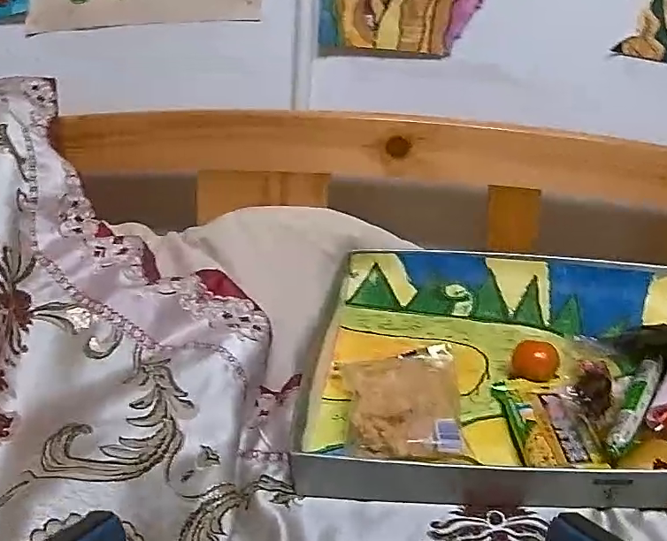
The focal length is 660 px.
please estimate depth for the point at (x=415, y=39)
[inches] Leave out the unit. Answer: 23.7
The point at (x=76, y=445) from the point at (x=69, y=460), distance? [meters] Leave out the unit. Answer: 0.010
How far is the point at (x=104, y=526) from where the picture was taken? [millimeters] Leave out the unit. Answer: 119
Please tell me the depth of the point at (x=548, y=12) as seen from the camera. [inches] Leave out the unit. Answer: 23.1
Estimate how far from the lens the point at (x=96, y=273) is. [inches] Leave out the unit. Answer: 17.8
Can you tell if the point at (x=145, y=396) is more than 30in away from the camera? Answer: Nope.
